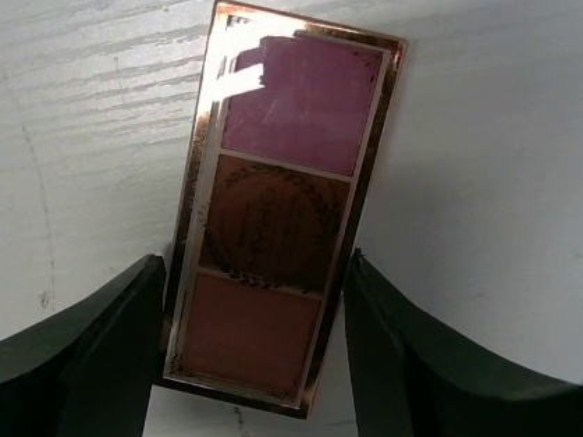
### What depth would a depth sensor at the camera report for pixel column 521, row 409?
Roughly 0.045m.

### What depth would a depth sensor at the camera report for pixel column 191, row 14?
Roughly 0.135m.

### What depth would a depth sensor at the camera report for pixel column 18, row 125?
Roughly 0.144m.

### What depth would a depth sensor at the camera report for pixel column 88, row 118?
Roughly 0.143m.

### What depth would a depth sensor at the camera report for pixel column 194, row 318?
Roughly 0.150m.

